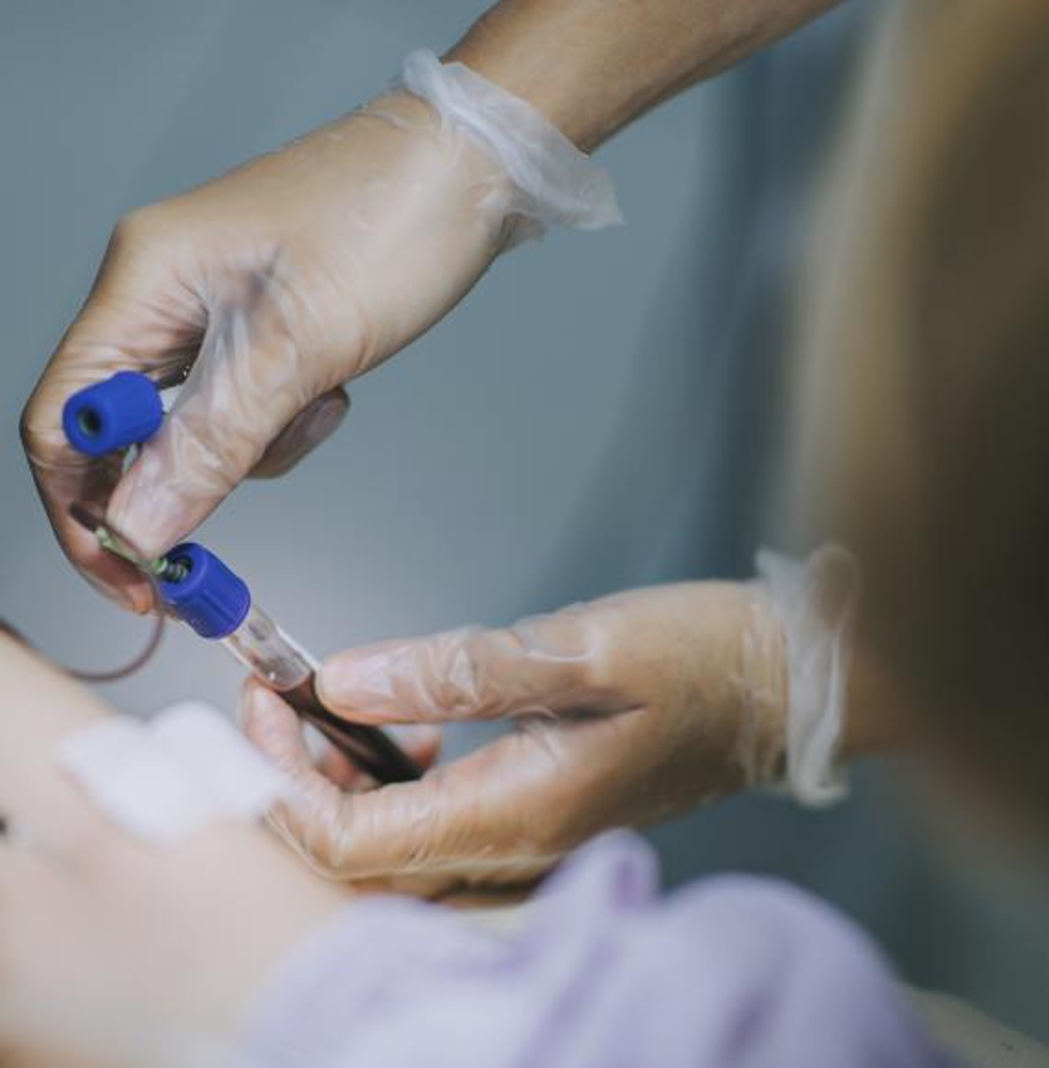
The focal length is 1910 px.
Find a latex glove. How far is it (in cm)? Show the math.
Location: (293, 297)
Edges: (45, 496), (525, 104)
Size in the image = sqrt((525 - 45)^2 + (496 - 104)^2) = 620 px
Physical size ≈ 14.9 cm
Depth = focal length * physical size / size in the image = 1910 * 14.9 / 620 = 45.9 cm
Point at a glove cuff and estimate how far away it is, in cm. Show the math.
Location: (814, 663)
Edges: (812, 555), (818, 805)
Size in the image = sqrt((818 - 812)^2 + (805 - 555)^2) = 250 px
Physical size ≈ 6.9 cm
Depth = focal length * physical size / size in the image = 1910 * 6.9 / 250 = 52.7 cm
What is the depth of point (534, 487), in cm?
60.3
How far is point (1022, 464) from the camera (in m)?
0.370
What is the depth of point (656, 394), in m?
0.618
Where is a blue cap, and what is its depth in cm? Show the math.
Location: (113, 413)
Edges: (67, 433), (159, 394)
Size in the image = sqrt((159 - 67)^2 + (433 - 394)^2) = 100 px
Physical size ≈ 2.1 cm
Depth = focal length * physical size / size in the image = 1910 * 2.1 / 100 = 40.1 cm
